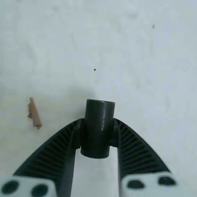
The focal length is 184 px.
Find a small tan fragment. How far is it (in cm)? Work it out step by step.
Position in the image: (34, 113)
Opposite edges: (29, 103), (37, 129)
Span in pixels = sqrt((37 - 29)^2 + (129 - 103)^2) = 27 px
Physical span ≈ 1.9 cm
Distance from the camera = focal length * physical span / span in pixels = 184 * 1.9 / 27 = 12.9 cm
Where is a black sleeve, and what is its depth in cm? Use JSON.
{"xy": [97, 129], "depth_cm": 11.5}
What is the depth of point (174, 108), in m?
0.14
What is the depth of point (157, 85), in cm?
13.5
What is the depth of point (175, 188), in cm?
7.2
